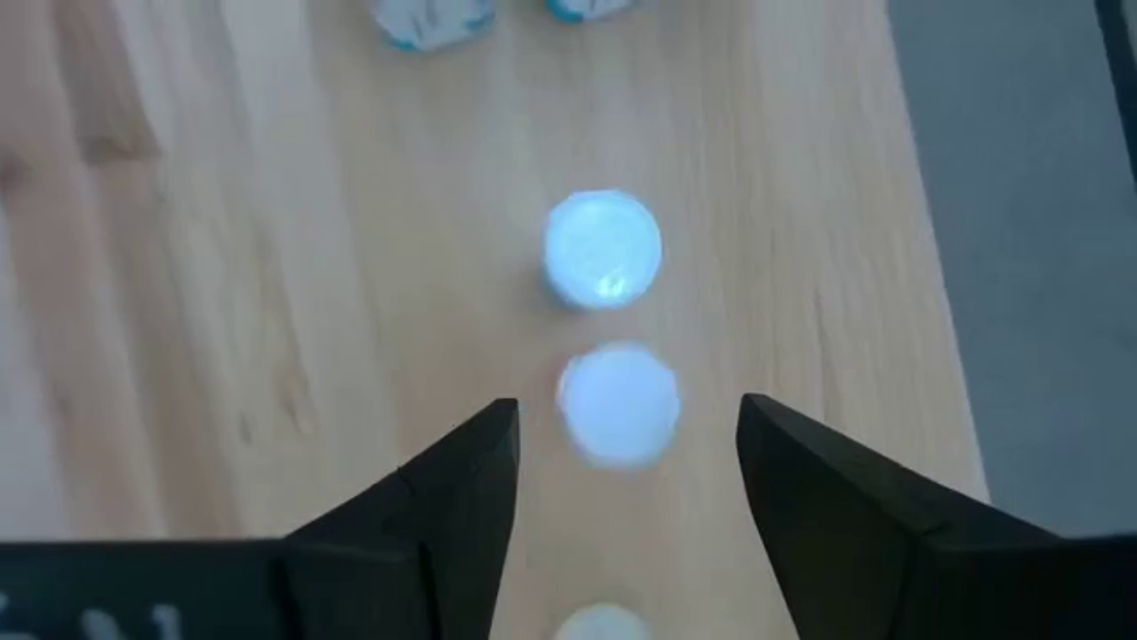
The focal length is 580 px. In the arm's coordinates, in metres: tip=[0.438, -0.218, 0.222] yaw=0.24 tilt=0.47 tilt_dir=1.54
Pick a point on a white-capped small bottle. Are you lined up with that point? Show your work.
White-capped small bottle: pixel (619, 408)
Going straight down, the gripper lands at: (609, 414)
Error right in the image ≈ 0.002 m
Error up in the image ≈ 0.001 m
Image right, in the arm's axes = (cos(yaw), sin(yaw)) = (cos(0.24), sin(0.24)) = (0.971, 0.238)
Image up, in the arm's axes = (-sin(yaw), cos(yaw)) = (-0.238, 0.971)
Move = error right × image right + error up × image up = 0.002 × (0.971, 0.238) + 0.001 × (-0.238, 0.971) = (0.002, 0.001) m
New position = tip + move = (0.438, -0.218) + (0.002, 0.001) = (0.440, -0.217) m
Length of the move = √(0.002² + 0.001²) = 0.002 m
Lined up (within 0.02 m)? 0.002 < 0.02, so yes
